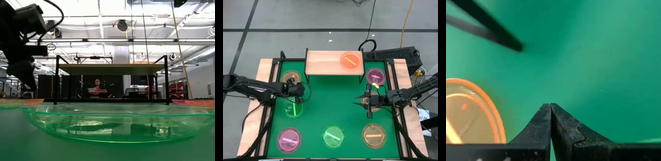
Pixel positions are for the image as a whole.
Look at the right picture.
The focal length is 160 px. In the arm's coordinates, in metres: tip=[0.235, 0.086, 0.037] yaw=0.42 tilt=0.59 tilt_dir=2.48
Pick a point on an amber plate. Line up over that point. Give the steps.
Amber plate: pixel (452, 123)
Going straight down, the gripper lands at: (561, 110)
Offset right in the image ≈ -0.142 m
Offset up in the image ≈ -0.017 m
Image right, in the arm's axes = (cos(yaw), sin(yaw)) = (cos(0.42), sin(0.42)) = (0.913, 0.408)
Image up, in the arm's axes = (-sin(yaw), cos(yaw)) = (-0.408, 0.913)
Move = offset right × image right + offset up × image up = -0.142 × (0.913, 0.408) + (-0.017) × (-0.408, 0.913) = (-0.123, -0.073) m
Target = tip + move = (0.235, 0.086) + (-0.123, -0.073) = (0.112, 0.013) m
Distance to move = √((-0.123)² + (-0.073)²) = 0.143 m
Lined up to begin with (within 0.02 m)? 0.143 ≥ 0.02, so no
